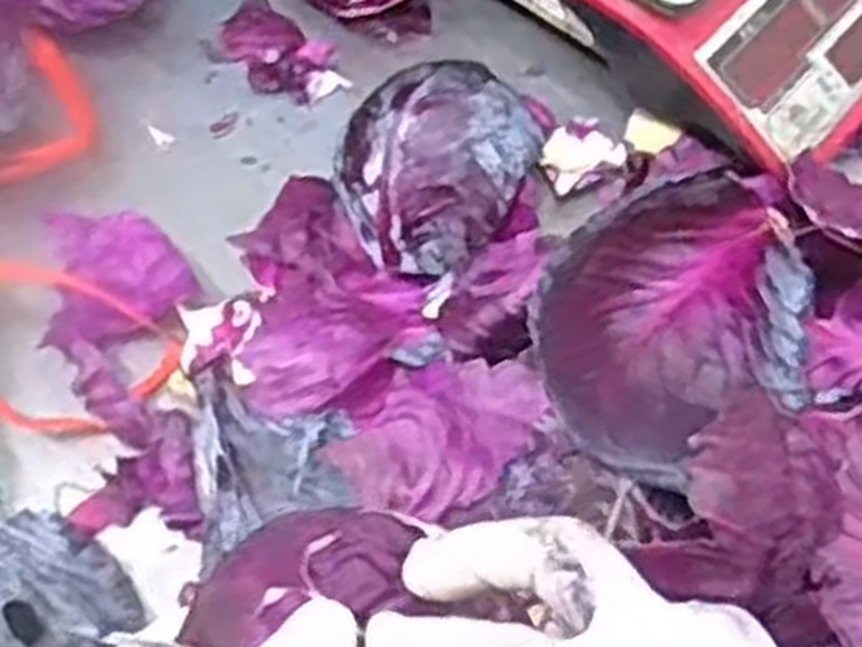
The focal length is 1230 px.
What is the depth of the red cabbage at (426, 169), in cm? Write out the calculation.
Endpoints: (509, 86), (369, 256)
Actual span ≈ 10.9 cm
Span in pixels = √((509 − 369)² + (256 − 86)²) = 220 px
Depth = focal length × actual span ÷ span in pixels = 1230 × 10.9 ÷ 220 = 60.9 cm
